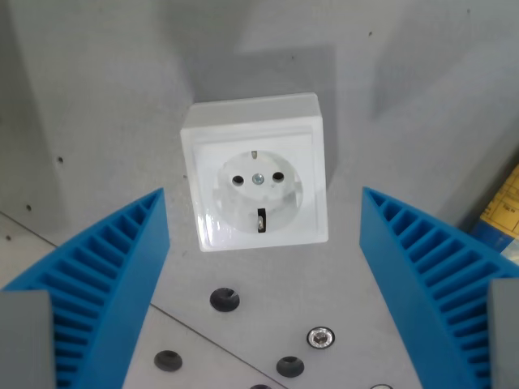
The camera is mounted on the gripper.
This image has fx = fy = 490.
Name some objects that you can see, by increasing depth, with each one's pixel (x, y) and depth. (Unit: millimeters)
1. white power socket: [255, 168]; 223 mm
2. silver metal screw: [258, 178]; 228 mm
3. yellow and blue object: [497, 227]; 251 mm
4. silver metal screw: [323, 338]; 313 mm

